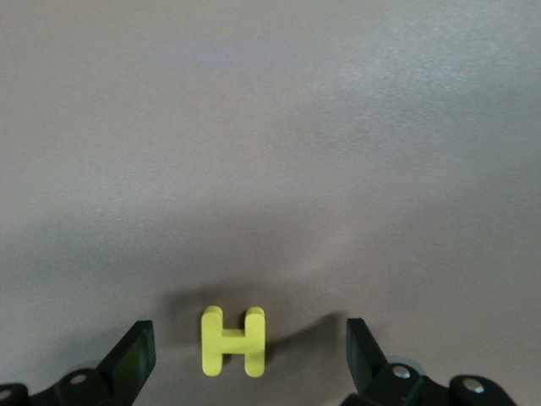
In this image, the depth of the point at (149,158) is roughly 15.1 cm.
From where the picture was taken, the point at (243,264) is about 15.5 cm away.
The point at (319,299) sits 15.6 cm from the camera.
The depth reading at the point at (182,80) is 14.7 cm.
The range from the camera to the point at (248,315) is 14.9 cm.
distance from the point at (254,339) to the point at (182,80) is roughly 12.2 cm
